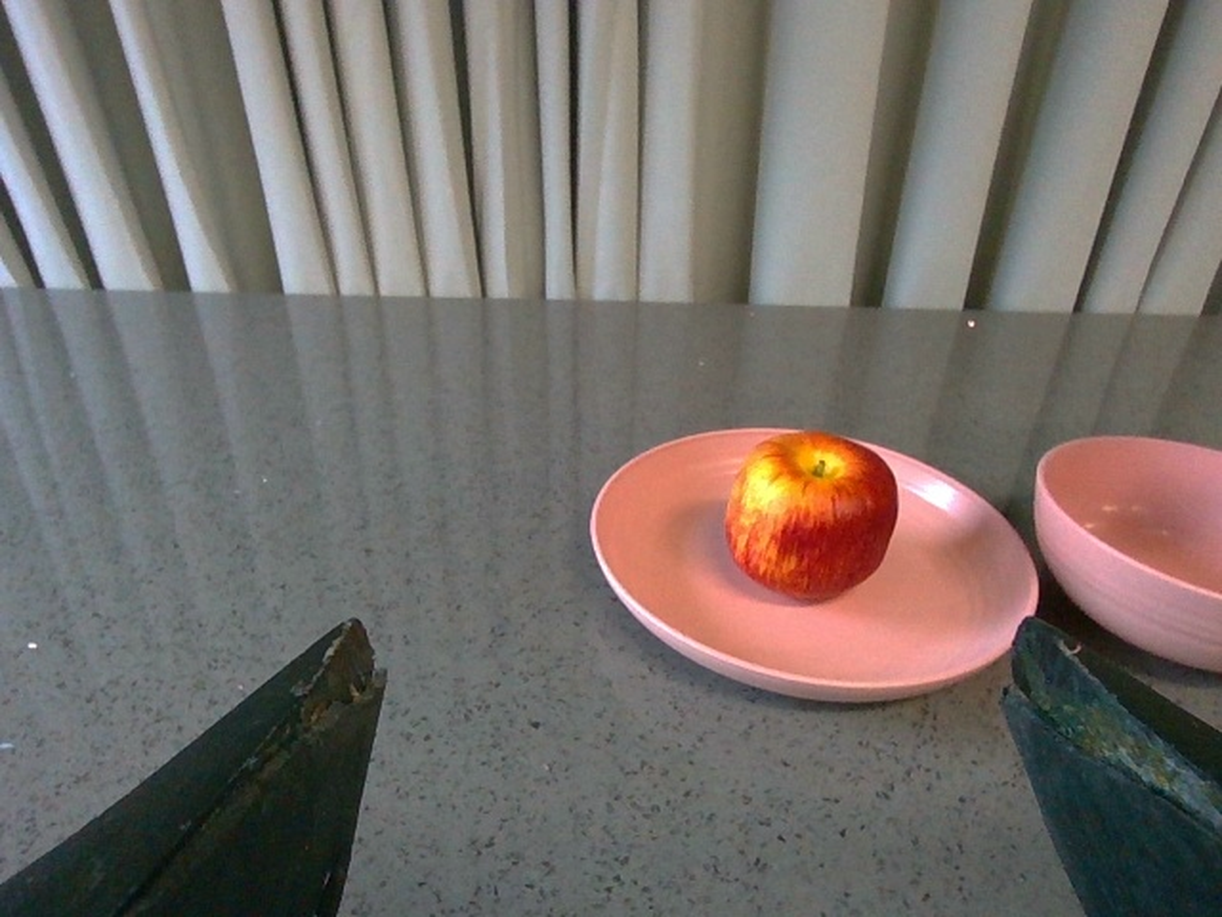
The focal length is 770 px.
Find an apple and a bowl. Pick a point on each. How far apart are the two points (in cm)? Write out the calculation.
Apple: pixel (812, 512), depth: about 30.2 cm
Bowl: pixel (1146, 575), depth: about 27.6 cm
Offset in the image plane: about 11.8 cm
Depth offset = 30.2 - 27.6 = 2.6 cm
Distance = sqrt(offset in the image plane^2 + depth offset^2) = sqrt(11.8^2 + 2.6^2) = 12.1 cm
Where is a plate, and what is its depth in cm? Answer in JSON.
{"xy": [764, 633], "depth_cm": 31.9}
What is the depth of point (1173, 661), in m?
0.300
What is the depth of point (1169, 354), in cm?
64.2
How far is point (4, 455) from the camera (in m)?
0.451
